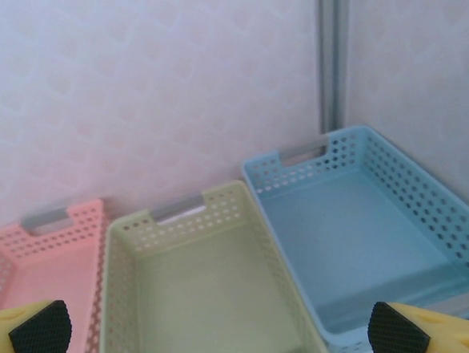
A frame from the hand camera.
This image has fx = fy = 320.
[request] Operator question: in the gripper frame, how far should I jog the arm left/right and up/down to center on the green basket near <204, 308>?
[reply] 0.020 metres left and 0.236 metres down
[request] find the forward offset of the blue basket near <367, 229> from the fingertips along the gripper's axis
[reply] about 0.307 metres
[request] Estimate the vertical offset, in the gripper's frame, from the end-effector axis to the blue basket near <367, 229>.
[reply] 0.162 metres down
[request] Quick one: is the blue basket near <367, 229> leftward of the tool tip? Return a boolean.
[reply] false
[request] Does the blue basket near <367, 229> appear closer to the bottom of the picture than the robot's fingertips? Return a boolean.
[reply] false
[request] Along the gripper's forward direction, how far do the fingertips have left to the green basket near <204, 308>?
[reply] about 0.233 metres
